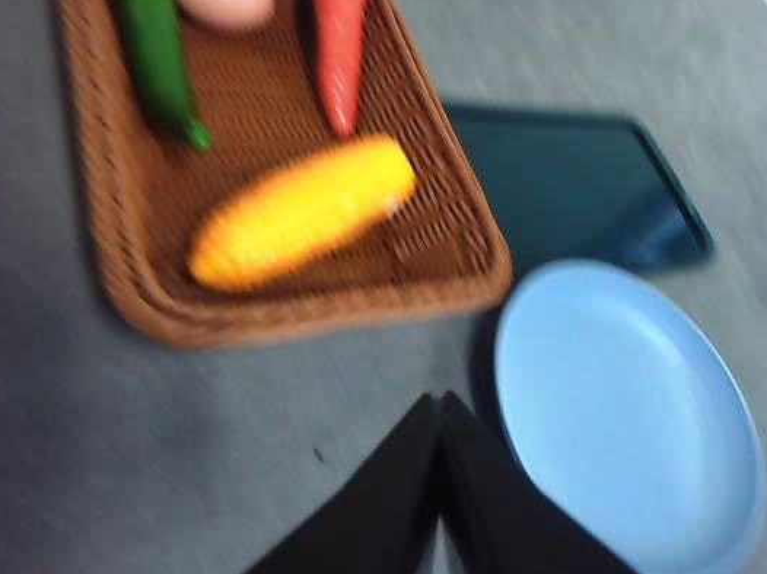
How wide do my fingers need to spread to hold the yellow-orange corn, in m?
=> 0.049 meters wide.
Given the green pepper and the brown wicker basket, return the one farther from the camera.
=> The green pepper, I'd say.
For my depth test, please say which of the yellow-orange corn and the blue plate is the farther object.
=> I'd go with the blue plate.
